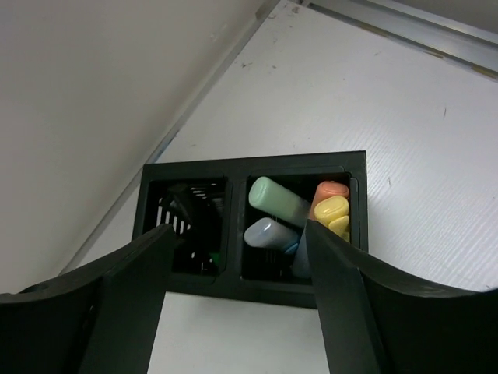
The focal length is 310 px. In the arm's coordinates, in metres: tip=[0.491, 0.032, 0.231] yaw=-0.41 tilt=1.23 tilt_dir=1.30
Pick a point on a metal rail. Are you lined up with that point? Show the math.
Metal rail: at (405, 31)
Where the gripper would land if lowered vertically: (293, 252)
Error right in the picture ≈ 0.126 m
Error up in the picture ≈ 0.265 m
Picture right, in the arm's axes = (cos(yaw), sin(yaw)) = (cos(-0.41), sin(-0.41)) = (0.917, -0.399)
Picture up, in the arm's axes = (-sin(yaw), cos(yaw)) = (0.399, 0.917)
Move = error right × picture right + error up × picture up = 0.126 × (0.917, -0.399) + 0.265 × (0.399, 0.917) = (0.221, 0.193) m
New position = tip + move = (0.491, 0.032) + (0.221, 0.193) = (0.712, 0.225) m
Distance to move = √(0.221² + 0.193²) = 0.293 m
Lined up (within 0.02 m)? 0.293 ≥ 0.02, so no
